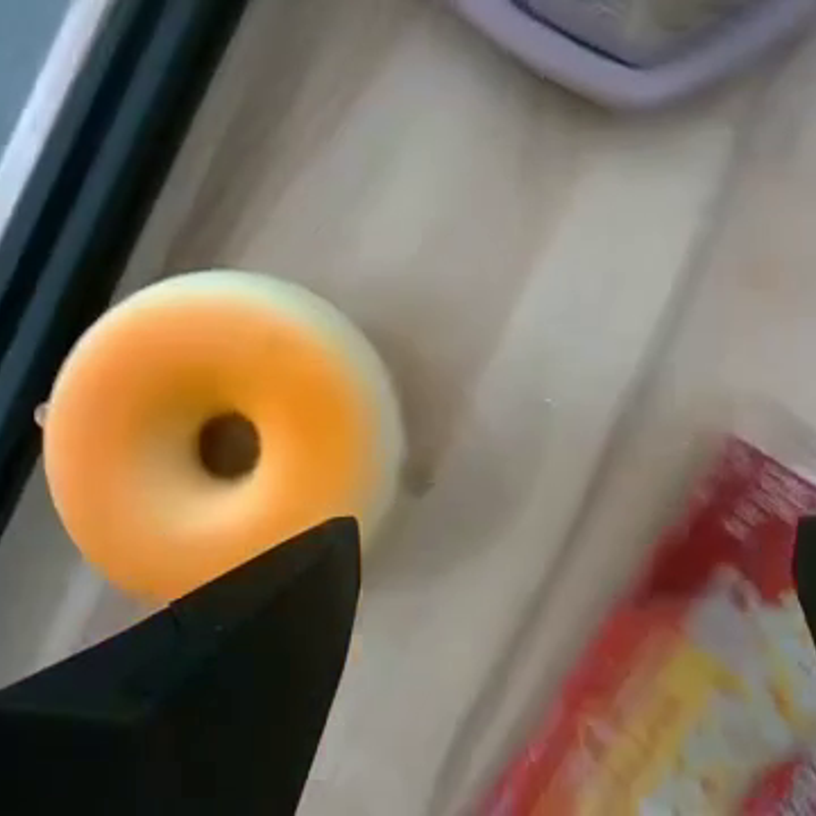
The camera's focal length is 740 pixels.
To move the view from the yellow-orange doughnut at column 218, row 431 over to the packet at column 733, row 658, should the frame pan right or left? right
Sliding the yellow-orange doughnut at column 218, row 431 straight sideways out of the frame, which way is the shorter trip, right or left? left
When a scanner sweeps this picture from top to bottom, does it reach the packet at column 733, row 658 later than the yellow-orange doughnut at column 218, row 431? yes
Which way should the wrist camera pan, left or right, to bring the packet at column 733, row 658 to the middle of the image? right
